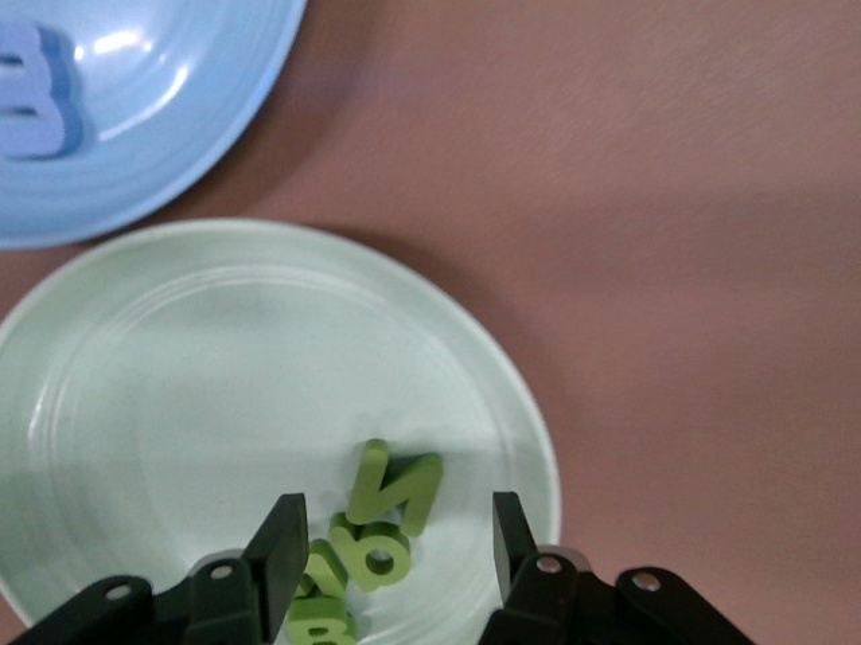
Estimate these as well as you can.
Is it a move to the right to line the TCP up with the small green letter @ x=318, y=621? no
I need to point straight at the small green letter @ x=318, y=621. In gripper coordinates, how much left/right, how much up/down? left 3.2cm, down 5.4cm
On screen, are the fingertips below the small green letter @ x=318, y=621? no
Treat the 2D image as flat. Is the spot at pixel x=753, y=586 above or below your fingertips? below
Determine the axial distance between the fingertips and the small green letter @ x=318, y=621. about 2.2cm
